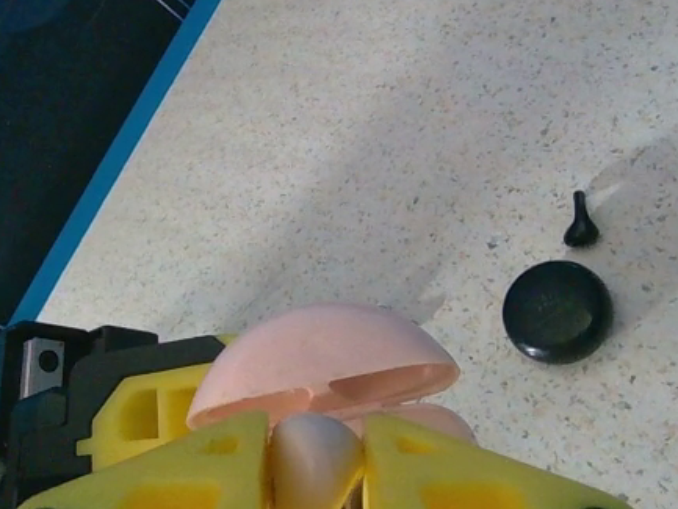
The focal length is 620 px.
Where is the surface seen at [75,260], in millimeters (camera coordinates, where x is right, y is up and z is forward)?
(-276, -7, 630)

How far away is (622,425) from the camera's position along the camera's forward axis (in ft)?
0.878

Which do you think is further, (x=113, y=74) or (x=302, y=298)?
(x=113, y=74)

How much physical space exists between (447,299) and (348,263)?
0.259 feet

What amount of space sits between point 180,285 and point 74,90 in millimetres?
335

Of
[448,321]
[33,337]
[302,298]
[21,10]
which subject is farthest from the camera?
[21,10]

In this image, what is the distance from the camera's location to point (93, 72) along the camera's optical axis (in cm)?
69.3

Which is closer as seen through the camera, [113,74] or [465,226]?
[465,226]

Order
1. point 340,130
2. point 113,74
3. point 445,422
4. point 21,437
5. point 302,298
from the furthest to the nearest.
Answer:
point 113,74 → point 340,130 → point 302,298 → point 21,437 → point 445,422

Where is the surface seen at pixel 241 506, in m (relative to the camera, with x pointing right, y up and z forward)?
(-0.010, -0.027, 0.066)

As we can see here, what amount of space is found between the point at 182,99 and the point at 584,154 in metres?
0.445

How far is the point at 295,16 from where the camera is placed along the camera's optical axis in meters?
0.572

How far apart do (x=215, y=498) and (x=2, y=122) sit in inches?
27.15

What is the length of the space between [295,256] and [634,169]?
220mm

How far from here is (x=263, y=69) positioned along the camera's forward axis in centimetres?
56.7

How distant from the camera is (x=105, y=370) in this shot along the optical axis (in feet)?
0.448

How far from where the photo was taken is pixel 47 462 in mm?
135

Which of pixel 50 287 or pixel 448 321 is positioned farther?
pixel 50 287

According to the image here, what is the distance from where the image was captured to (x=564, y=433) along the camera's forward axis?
0.918ft

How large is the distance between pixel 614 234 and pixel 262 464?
0.890 ft

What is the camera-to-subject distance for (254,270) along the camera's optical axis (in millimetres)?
452

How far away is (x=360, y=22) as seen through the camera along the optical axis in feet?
1.654

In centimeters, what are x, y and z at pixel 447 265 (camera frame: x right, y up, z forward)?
(6.1, -0.6, 35.3)
